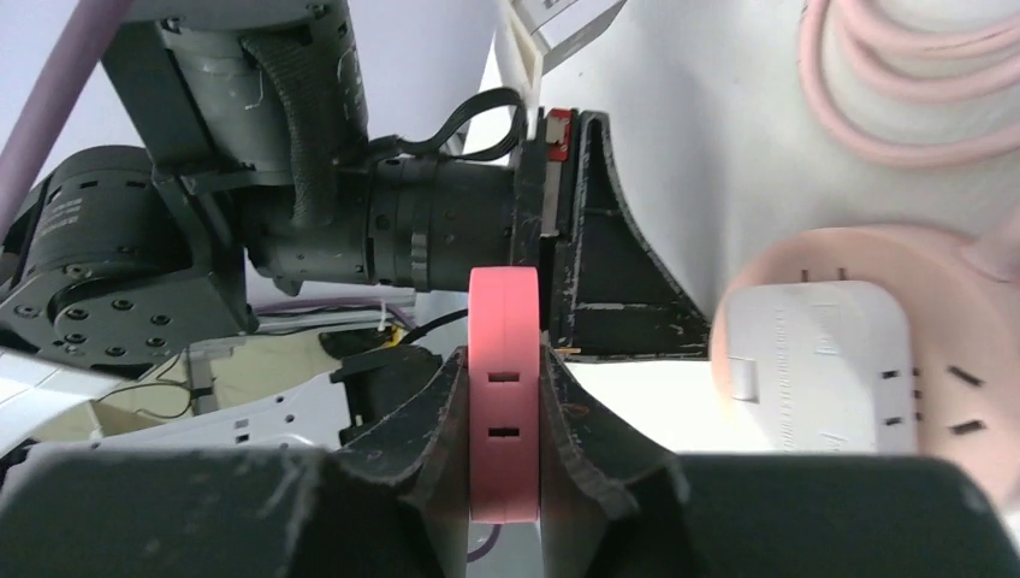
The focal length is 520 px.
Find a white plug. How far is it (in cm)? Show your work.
Position in the image: (816, 334)
Edges: (730, 375), (912, 365)
Size in the image = sqrt((912 - 730)**2 + (375 - 365)**2) = 182 px
Physical size ~ 5.4 cm
Distance = focal length * physical size / size in the image = 520 * 5.4 / 182 = 15.4 cm
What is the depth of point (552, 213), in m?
0.20
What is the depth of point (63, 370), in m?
0.19
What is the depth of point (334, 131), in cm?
17.5
